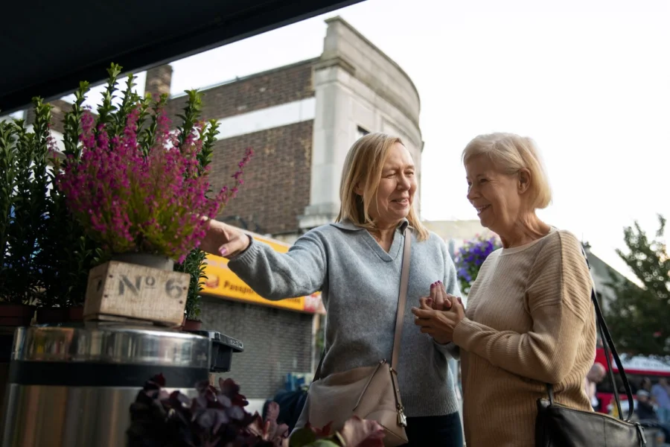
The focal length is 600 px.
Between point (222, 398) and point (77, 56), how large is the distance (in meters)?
2.63

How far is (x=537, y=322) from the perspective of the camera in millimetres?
1652

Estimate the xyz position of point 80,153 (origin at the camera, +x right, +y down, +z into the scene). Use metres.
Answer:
(-0.84, -0.23, 1.97)

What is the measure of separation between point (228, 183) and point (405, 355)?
12.4 metres

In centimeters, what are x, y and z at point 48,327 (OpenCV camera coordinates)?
(-61, 22, 127)

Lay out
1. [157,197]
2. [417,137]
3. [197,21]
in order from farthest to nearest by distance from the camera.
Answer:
[417,137] > [197,21] > [157,197]

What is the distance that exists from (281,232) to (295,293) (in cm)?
1118

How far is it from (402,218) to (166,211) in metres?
1.03

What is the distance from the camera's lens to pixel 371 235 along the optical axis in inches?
85.3

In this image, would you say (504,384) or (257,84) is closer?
(504,384)

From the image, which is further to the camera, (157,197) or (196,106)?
(196,106)

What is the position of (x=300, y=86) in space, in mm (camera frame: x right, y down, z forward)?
(-771, -3041, 13258)

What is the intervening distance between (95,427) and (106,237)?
406 millimetres

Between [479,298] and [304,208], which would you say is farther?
[304,208]

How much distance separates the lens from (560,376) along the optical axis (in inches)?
63.2

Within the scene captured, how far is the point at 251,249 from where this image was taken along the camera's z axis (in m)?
1.66

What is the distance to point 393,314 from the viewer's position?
6.52ft

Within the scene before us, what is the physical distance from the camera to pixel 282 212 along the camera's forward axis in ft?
42.7

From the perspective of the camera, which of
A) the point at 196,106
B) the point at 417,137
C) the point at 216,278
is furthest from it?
the point at 417,137

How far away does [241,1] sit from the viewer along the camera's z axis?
2.60m

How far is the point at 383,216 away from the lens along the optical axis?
216 cm

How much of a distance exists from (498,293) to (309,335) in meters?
11.1

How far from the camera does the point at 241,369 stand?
10836 millimetres
